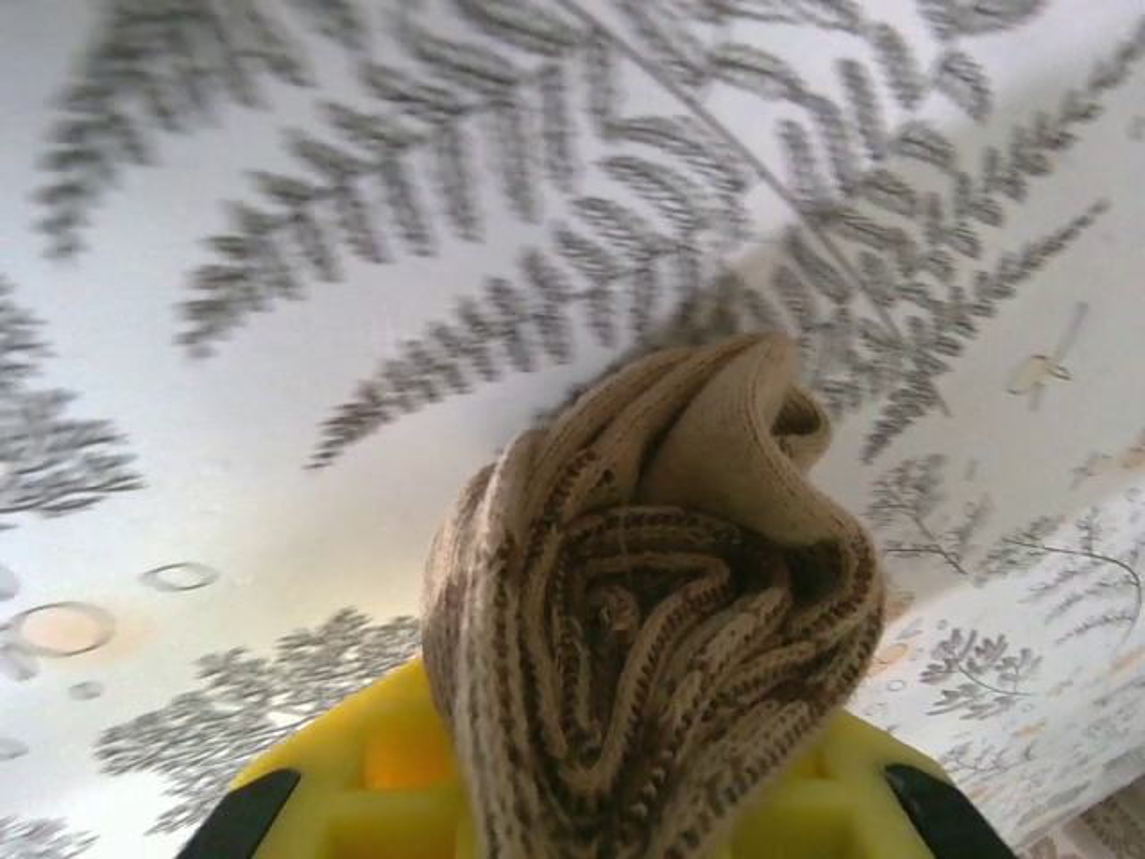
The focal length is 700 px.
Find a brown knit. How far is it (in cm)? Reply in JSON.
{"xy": [653, 607], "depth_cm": 8.0}
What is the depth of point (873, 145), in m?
0.077
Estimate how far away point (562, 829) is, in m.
0.063
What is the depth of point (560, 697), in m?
0.070
